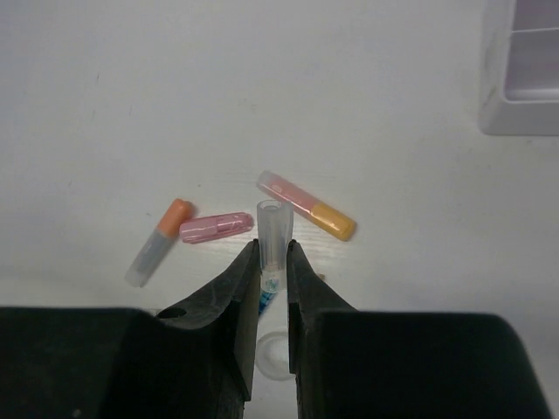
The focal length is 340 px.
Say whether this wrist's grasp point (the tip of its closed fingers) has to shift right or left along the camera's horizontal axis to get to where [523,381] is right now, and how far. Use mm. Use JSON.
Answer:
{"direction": "right", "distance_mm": 27}

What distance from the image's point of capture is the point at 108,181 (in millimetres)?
456

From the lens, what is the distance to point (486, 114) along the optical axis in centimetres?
31.3

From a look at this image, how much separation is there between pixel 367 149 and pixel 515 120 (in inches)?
5.29

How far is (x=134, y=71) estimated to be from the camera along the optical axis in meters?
0.480

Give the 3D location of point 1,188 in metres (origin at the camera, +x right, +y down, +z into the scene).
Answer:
(-0.430, -0.028, 0.510)

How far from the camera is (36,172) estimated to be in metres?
0.496

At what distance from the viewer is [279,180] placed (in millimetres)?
379

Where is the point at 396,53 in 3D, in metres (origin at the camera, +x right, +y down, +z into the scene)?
(0.120, -0.169, 0.376)

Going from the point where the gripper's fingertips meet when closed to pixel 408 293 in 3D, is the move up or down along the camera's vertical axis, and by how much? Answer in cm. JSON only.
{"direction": "down", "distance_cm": 6.4}

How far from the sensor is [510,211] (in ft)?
1.037

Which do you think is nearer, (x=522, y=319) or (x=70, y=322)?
(x=70, y=322)

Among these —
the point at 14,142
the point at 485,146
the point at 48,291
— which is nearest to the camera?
the point at 485,146

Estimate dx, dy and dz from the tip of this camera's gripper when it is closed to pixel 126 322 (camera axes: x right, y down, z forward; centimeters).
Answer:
(-1.0, -0.8, -11.5)

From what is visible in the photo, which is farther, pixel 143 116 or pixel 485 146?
pixel 143 116

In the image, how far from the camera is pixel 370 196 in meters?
0.355

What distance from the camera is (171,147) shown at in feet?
1.432

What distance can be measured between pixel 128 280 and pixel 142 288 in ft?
0.064

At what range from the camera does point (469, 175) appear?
1.090 ft

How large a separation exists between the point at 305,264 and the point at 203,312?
0.046 metres

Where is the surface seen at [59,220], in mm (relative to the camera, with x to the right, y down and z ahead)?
(-313, 19, 467)

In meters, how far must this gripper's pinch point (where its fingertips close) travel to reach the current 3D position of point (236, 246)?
0.244

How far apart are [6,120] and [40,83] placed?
0.081m

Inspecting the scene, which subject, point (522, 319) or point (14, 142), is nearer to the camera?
point (522, 319)

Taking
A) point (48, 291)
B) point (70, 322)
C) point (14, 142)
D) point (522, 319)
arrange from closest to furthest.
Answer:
point (70, 322)
point (522, 319)
point (48, 291)
point (14, 142)

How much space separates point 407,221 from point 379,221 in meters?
0.027

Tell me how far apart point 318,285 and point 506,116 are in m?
0.282
